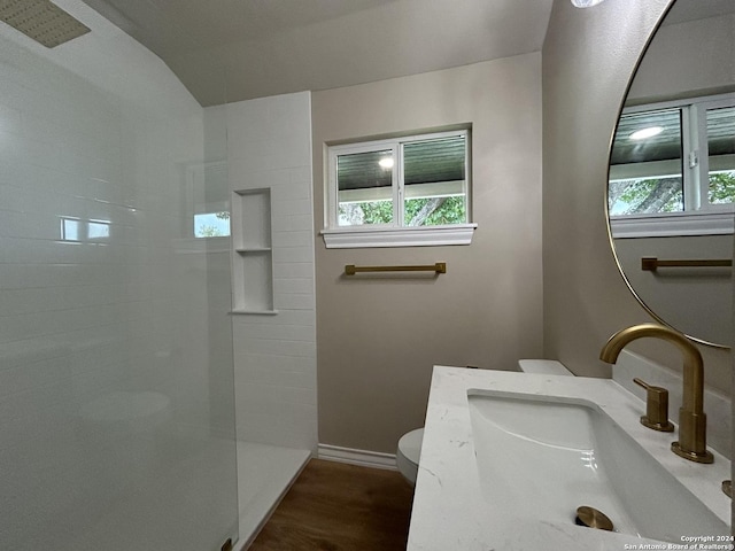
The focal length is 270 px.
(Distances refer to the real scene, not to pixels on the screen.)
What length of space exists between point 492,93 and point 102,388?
88.4 inches

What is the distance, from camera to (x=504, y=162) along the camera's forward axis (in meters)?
1.45

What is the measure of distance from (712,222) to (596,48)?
78 centimetres

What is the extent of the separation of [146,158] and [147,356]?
2.99 ft

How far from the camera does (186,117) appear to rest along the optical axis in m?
1.43

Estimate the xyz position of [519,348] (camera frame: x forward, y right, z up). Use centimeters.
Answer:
(145, 81, -39)

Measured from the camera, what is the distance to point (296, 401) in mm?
1755

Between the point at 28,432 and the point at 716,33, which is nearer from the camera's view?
the point at 716,33

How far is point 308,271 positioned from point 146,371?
2.99 ft

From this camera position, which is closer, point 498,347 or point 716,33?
point 716,33

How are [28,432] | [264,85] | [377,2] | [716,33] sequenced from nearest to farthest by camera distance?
[716,33]
[28,432]
[377,2]
[264,85]

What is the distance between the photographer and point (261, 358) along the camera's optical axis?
1805 millimetres

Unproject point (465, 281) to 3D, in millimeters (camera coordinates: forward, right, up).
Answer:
(1512, 541, -35)

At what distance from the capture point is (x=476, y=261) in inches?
58.9

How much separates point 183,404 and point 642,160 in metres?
1.90

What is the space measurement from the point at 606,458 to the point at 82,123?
2.01 meters

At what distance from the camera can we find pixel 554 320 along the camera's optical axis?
1.26 m

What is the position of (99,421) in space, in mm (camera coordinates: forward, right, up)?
(1073, -1049, -573)

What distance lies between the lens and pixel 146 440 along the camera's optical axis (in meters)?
1.18

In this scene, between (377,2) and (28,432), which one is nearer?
(28,432)

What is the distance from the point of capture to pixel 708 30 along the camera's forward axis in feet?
1.56

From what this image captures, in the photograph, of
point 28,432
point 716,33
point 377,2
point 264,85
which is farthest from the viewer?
point 264,85

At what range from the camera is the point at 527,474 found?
0.58 meters
